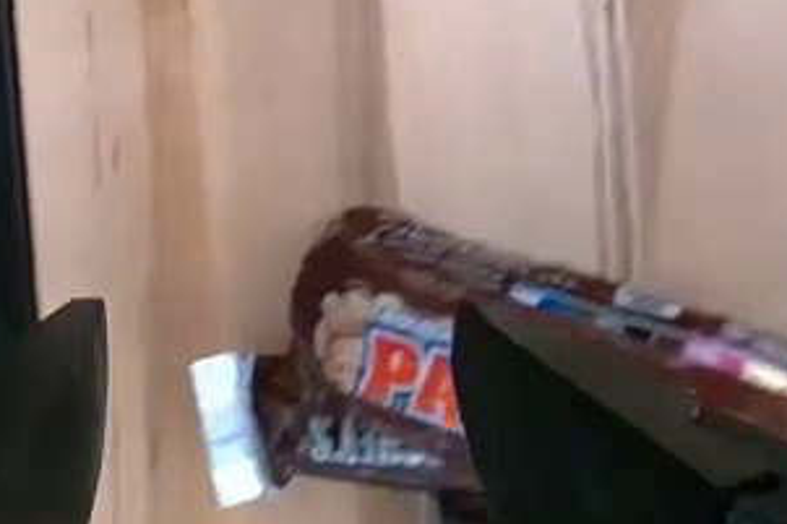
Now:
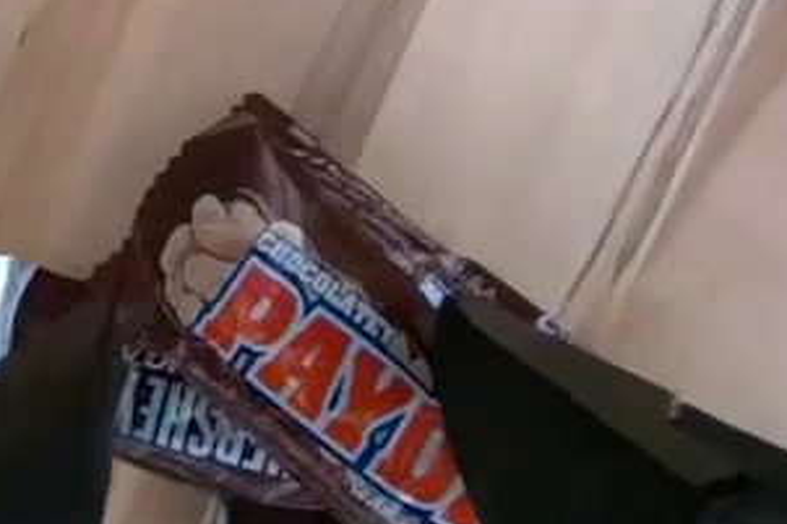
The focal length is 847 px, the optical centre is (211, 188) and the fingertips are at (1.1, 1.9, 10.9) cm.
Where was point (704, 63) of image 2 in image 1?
[607, 106]
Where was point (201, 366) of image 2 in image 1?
[375, 416]
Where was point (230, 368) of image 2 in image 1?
[393, 412]
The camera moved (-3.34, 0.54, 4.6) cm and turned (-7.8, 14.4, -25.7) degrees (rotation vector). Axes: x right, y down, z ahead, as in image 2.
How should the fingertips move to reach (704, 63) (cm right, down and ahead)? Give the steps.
In image 1: (607, 106)
Lens distortion: small
Without the rotation = (607, 106) rotated by (7.8, -14.4, 25.7) degrees = (400, 126)
Disparity in x = 400 - 704 = -304 px
Pixels from centre = 400 - 211 = 189 px
Depth = (focal length · move right - pixels from centre · move ahead) / disparity = (847 · (-3.34) - 189 · 4.6) / (-304) = (-2828.98 - 869.4) / (-304) = -3698.38 / (-304) = 12.2 cm
Right of the camera = (x - centre x) · depth / focal length = (704 - 211) · 12.2 / 847 = 7.1 cm
Down from the camera = (y - centre y) · depth / focal length = (63 - 188) · 12.2 / 847 = -1.8 cm
From the fingertips = (right, down, depth) - fingertips = (7.1, -1.8, 12.2) - (1.1, 1.9, 10.9) = (6.0, -3.7, 1.3) cm
Would closing now pinch that exact spot? no
